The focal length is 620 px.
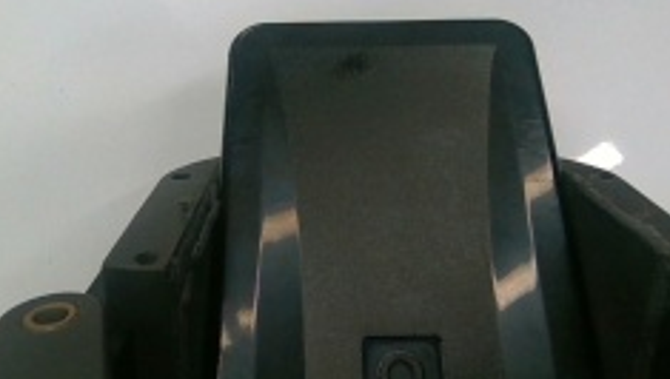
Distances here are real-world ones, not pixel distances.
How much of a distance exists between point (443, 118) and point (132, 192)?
6.8cm

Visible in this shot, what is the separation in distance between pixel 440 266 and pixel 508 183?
0.015 m

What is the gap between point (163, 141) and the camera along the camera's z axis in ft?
0.423

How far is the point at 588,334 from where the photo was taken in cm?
7.5

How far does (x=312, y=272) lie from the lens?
0.076m

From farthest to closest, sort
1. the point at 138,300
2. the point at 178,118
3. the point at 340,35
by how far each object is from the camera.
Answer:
the point at 178,118, the point at 340,35, the point at 138,300

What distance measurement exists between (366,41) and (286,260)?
0.034 m

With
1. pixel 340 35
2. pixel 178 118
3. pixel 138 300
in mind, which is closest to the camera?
pixel 138 300

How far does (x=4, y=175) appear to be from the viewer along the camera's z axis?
4.91 inches

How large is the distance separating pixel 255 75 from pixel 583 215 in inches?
1.89

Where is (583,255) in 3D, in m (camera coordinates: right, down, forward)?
(0.032, 0.009, 0.081)

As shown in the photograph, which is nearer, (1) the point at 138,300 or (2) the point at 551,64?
(1) the point at 138,300

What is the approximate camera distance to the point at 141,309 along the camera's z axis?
0.065m

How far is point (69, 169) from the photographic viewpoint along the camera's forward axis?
0.412 ft

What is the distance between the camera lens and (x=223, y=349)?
0.072 m

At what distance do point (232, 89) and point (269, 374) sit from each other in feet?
0.128

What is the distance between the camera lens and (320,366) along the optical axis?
0.071 metres

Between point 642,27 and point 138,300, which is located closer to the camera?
point 138,300

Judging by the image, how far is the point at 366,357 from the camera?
0.072m

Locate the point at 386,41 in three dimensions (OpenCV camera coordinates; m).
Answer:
(0.007, -0.021, 0.090)

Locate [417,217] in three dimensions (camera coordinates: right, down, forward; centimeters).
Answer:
(1.0, 0.4, 7.9)

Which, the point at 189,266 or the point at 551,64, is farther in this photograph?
the point at 551,64
